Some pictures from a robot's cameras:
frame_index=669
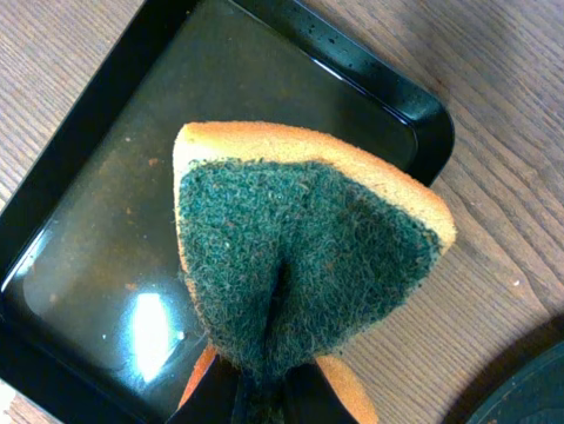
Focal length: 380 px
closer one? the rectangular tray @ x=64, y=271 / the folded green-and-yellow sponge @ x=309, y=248 The folded green-and-yellow sponge
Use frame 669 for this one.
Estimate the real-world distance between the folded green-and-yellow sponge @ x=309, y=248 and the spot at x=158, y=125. Roughly 20.4 centimetres
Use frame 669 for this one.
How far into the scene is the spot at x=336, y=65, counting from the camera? Roughly 24.3 centimetres
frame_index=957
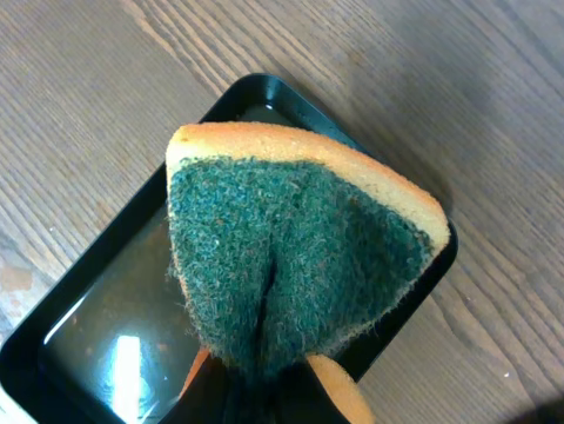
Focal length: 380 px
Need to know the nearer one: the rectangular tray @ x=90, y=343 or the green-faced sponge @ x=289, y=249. The green-faced sponge
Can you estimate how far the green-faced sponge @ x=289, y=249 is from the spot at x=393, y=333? Roughly 20.6 centimetres
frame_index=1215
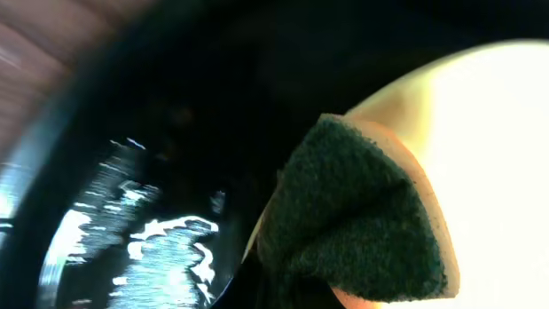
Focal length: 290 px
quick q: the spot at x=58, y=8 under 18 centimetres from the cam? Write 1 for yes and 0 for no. 1
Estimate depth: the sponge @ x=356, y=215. Roughly 7.5 centimetres
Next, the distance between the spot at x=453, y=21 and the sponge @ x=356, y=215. Roughly 8.4 centimetres
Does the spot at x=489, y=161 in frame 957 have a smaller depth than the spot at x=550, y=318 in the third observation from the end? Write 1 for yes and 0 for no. 0
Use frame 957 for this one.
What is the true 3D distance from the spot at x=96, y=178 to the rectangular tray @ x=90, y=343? Roughly 12.5 centimetres
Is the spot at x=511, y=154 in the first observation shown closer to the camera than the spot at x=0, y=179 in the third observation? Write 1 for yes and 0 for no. 0
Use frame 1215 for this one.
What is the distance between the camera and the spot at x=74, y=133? Roughly 9.3 centimetres
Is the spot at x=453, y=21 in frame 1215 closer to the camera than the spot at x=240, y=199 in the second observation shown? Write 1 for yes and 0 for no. 0
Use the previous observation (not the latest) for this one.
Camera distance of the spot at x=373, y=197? Roughly 7.2 centimetres
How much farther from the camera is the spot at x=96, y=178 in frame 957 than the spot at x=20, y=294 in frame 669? 4.1 centimetres
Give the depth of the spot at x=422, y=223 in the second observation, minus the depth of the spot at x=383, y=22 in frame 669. -18.1 centimetres
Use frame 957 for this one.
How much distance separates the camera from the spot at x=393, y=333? Roughly 25.5 centimetres
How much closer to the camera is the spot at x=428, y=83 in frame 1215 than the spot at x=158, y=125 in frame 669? 14.2 centimetres
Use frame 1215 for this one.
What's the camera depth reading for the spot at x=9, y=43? Roughly 8.4 centimetres
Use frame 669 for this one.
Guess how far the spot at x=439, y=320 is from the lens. Roughly 25.6 centimetres
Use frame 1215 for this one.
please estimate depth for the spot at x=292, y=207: Roughly 7.7 centimetres
